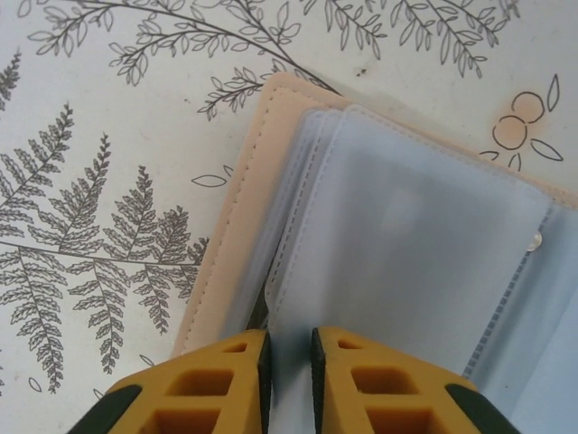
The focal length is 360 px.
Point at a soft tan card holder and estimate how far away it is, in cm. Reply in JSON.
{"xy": [224, 237], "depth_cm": 10.0}
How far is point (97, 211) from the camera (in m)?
0.099
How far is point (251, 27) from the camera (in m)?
0.093
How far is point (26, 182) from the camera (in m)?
0.098
